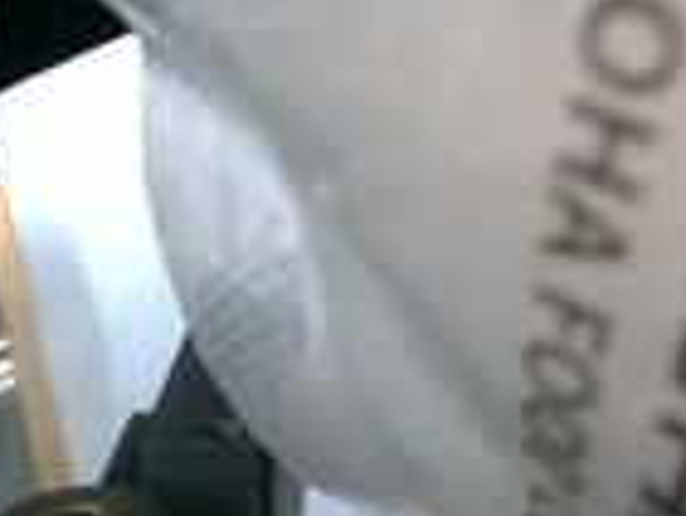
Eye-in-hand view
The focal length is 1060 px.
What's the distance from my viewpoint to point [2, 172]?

~14.1 inches

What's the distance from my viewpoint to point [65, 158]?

~13.9 inches

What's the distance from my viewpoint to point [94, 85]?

~14.8 inches

